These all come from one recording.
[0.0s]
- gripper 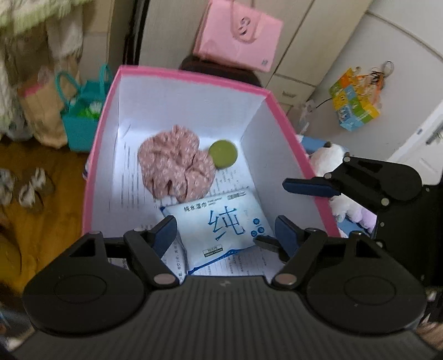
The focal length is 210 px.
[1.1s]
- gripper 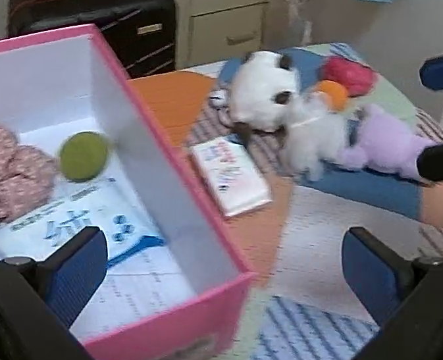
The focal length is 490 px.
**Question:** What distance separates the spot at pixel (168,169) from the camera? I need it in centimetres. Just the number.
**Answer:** 33.2

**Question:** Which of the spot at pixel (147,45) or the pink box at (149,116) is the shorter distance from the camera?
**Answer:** pink box at (149,116)

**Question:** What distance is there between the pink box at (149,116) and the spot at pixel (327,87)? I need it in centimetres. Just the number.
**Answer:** 23.8

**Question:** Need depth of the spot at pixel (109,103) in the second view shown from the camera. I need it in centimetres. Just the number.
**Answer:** 41.8

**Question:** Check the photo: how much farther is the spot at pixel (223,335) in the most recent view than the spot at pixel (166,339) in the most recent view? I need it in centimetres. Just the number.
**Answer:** 4.1

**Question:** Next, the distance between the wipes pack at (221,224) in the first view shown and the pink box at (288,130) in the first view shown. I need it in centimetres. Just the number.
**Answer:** 13.5

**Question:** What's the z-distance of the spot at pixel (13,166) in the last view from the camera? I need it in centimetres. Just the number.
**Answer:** 38.7

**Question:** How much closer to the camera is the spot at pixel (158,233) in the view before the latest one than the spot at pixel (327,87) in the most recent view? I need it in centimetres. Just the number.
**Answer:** 39.6

